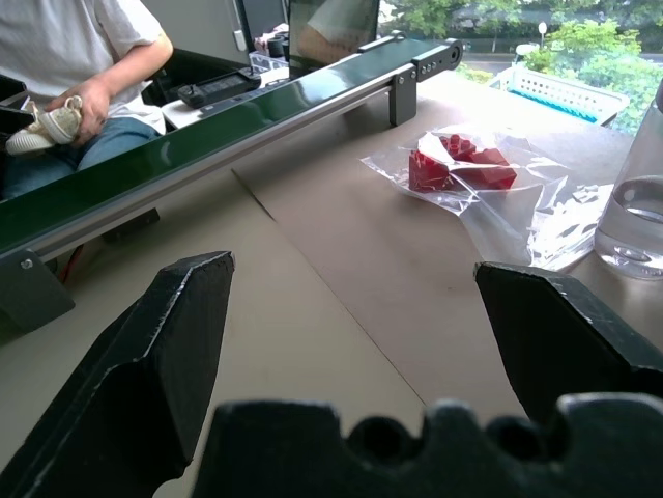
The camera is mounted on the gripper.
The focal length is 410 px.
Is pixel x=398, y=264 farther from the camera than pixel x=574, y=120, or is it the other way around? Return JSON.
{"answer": "pixel x=574, y=120"}
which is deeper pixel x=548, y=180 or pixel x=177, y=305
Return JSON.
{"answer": "pixel x=548, y=180"}
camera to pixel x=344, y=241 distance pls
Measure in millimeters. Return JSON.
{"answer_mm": 357}
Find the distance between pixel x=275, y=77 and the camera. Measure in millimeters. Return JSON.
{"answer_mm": 948}
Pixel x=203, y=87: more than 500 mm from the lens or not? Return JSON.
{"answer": true}
